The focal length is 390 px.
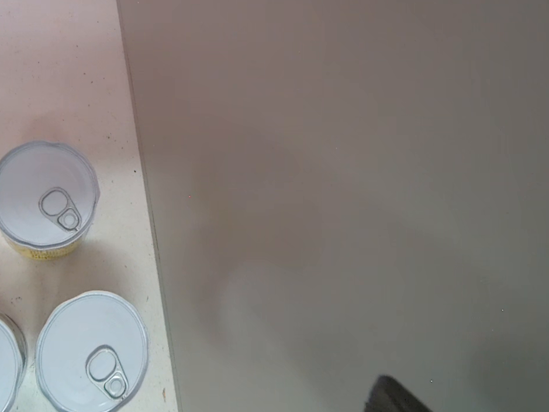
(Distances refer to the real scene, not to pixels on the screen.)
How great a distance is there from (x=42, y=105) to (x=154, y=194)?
0.421 feet

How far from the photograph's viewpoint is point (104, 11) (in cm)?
36.2

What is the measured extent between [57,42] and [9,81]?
2.33 inches

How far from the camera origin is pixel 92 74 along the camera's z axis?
1.119 feet

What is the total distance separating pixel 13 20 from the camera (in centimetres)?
31.1

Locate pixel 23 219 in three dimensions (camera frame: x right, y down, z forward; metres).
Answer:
(-0.169, 0.010, 0.234)

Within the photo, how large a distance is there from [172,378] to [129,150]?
0.621 ft

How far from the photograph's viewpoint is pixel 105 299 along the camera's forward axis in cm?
25.3

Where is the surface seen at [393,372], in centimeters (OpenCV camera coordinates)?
(3.3, 4.6, 13.4)

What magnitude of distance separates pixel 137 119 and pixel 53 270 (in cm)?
14.8

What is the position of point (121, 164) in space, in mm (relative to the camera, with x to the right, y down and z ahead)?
(-140, -35, 338)

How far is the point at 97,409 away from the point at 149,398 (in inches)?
3.07

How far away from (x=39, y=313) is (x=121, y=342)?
0.275 feet

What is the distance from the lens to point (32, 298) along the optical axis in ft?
0.910

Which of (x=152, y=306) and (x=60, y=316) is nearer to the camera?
(x=60, y=316)

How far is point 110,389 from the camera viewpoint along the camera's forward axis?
24.3 centimetres

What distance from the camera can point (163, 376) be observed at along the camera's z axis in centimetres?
32.0

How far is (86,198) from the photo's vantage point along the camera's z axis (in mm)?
260

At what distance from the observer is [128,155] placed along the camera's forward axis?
1.127ft
